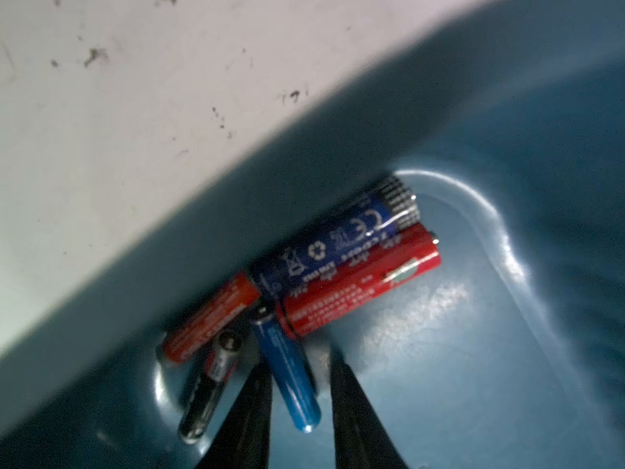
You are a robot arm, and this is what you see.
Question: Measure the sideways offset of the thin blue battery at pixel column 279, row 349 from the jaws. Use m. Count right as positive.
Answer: -0.008

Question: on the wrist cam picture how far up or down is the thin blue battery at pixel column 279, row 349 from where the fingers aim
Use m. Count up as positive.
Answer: 0.018

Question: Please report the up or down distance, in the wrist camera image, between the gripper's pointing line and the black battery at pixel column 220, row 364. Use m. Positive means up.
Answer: 0.011

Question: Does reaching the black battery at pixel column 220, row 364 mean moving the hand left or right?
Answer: left

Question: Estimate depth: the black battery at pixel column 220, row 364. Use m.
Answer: 0.087

